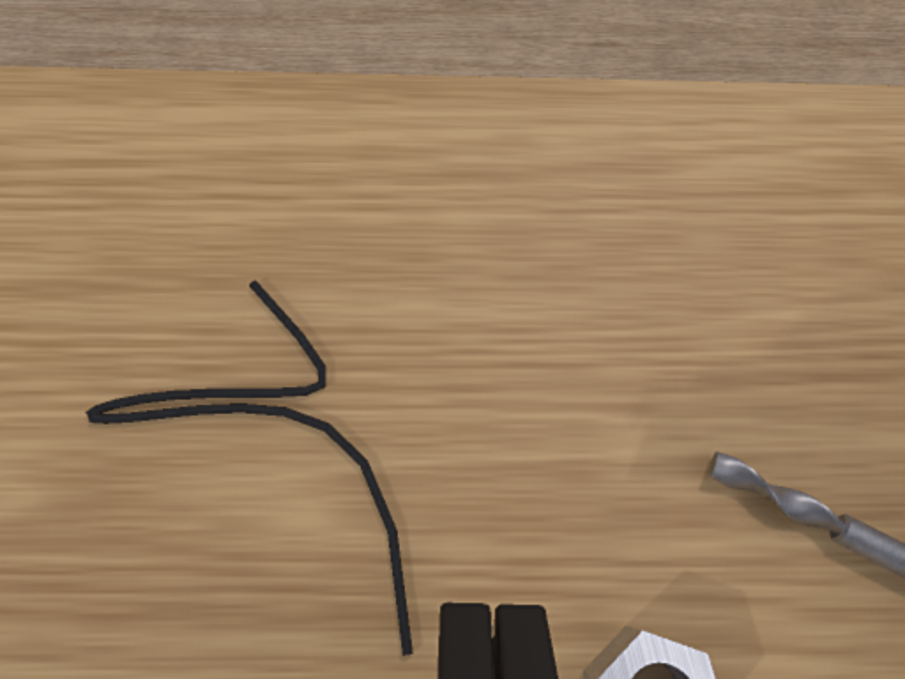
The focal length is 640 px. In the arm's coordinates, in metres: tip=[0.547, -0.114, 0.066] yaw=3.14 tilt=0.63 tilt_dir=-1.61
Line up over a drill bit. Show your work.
Drill bit: pixel (813, 513)
Spot straight below the gripper: (473, 621)
Offset right in the image ≈ 0.106 m
Offset up in the image ≈ 0.034 m
Image right, in the arm's axes = (cos(yaw), sin(yaw)) = (cos(3.14), sin(3.14)) = (-1.000, 0.002)
Image up, in the arm's axes = (-sin(yaw), cos(yaw)) = (-0.002, -1.000)
Move = offset right · image right + offset up · image up = 0.106 · (-1.000, 0.002) + 0.034 · (-0.002, -1.000) = (-0.106, -0.034) m
Target = tip + move = (0.547, -0.114) + (-0.106, -0.034) = (0.441, -0.148) m
Distance to move = √((-0.106)² + (-0.034)²) = 0.111 m
Lined up to begin with (within 0.02 m)? 0.111 ≥ 0.02, so no
